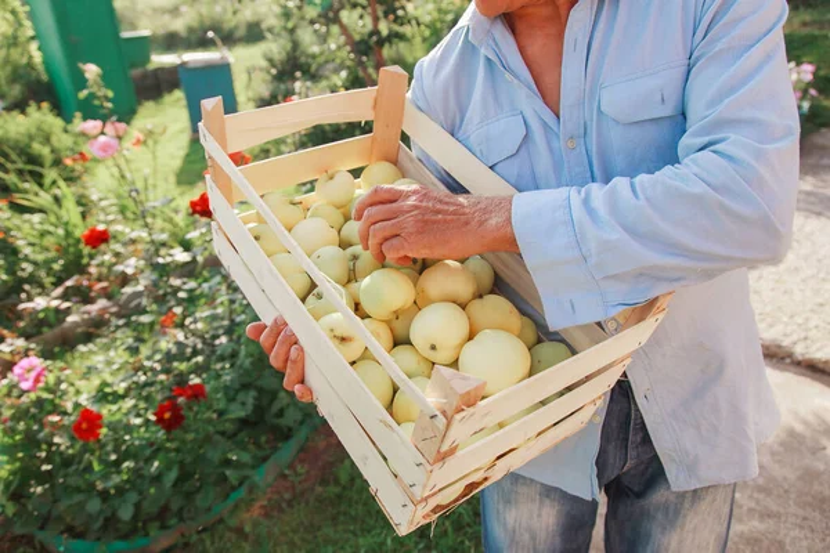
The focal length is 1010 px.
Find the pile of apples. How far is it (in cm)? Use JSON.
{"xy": [403, 300], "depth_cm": 110.4}
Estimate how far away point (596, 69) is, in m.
1.093
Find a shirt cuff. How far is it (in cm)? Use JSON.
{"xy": [556, 257], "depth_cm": 99.9}
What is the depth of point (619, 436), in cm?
121.5
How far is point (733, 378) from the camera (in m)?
1.140
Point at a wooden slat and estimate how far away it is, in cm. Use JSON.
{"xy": [321, 347], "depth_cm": 99.9}
